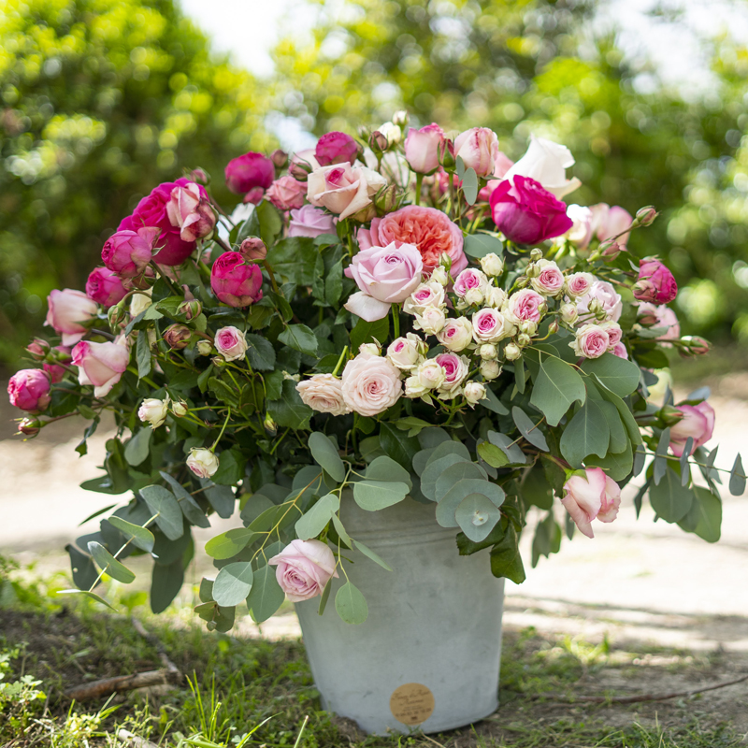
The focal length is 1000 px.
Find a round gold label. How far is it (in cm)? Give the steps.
Position in the image: (411, 703)
Edge pixels: (390, 707), (433, 700)
Size in pixels = √((433 - 390)² + (707 - 700)²) = 44 px
Real size ≈ 4.3 cm
Depth = focal length × real size / size in pixels = 1000 × 4.3 / 44 = 97.7 cm
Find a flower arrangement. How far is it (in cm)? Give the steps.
Position in the image: (367, 366)
Edge pixels: (14, 399), (704, 343)
Size in pixels = √((704 - 14)² + (399 - 343)²) = 692 px
Real size ≈ 63.5 cm
Depth = focal length × real size / size in pixels = 1000 × 63.5 / 692 = 91.8 cm
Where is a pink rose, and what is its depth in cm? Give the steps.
Position in the image: (419, 236)
Edge pixels: (359, 229), (461, 246)
Size in pixels = √((461 - 359)² + (246 - 229)²) = 103 px
Real size ≈ 9.4 cm
Depth = focal length × real size / size in pixels = 1000 × 9.4 / 103 = 91.3 cm
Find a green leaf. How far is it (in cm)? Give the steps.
Position in the image: (556, 389)
Edge pixels: (550, 425), (562, 361)
Size in pixels = √((562 - 550)² + (425 - 361)²) = 65 px
Real size ≈ 5.7 cm
Depth = focal length × real size / size in pixels = 1000 × 5.7 / 65 = 87.7 cm
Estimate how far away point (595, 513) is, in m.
0.86
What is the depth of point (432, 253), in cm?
90.8
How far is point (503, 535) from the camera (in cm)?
90.2
